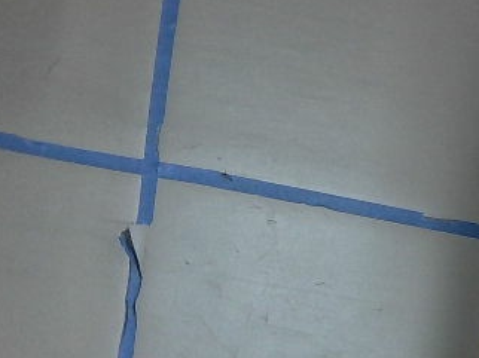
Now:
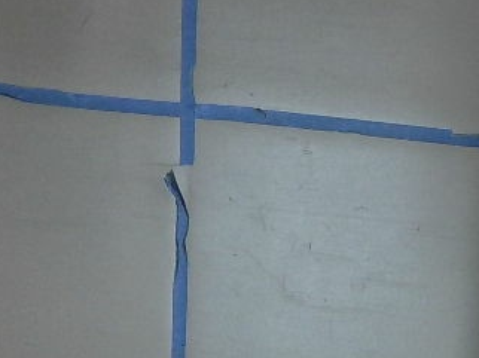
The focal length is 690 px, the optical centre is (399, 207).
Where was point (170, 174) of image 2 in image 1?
[125, 232]
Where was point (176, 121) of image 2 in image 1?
[137, 178]
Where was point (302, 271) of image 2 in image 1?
[256, 343]
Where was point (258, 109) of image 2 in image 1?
[224, 174]
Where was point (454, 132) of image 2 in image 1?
[425, 215]
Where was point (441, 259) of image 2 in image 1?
[401, 342]
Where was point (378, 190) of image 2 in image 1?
[342, 267]
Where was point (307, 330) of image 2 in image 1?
out of view
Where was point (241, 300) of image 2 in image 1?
out of view
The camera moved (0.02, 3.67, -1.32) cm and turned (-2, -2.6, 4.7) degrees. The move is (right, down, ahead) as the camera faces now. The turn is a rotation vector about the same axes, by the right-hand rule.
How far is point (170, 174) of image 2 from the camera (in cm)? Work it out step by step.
Same point in image 1: (125, 232)
Lens distortion: small
Without the rotation = (125, 232) rotated by (2, 2.6, -4.7) degrees = (163, 228)
Shift in y = 228 − 174 = 54 px
Pixels from centre = 228 − 207 = 21 px
Depth = (focal length × move down − pixels from centre × move ahead) / shift = (690 × 3.67 − 21 × (-1.32)) / 54 = (2532.3 − (-27.72)) / 54 = 2560.02 / 54 = 47.4 cm
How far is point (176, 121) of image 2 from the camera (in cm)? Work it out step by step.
Same point in image 1: (137, 178)
Lens distortion: small
Without the rotation = (137, 178) rotated by (2, 2.6, -4.7) degrees = (169, 175)
Shift in y = 175 − 121 = 54 px
Pixels from centre = 175 − 207 = -32 px
Depth = (focal length × move down − pixels from centre × move ahead) / shift = (690 × 3.67 − (-32) × (-1.32)) / 54 = (2532.3 − 42.24) / 54 = 2490.06 / 54 = 46.1 cm
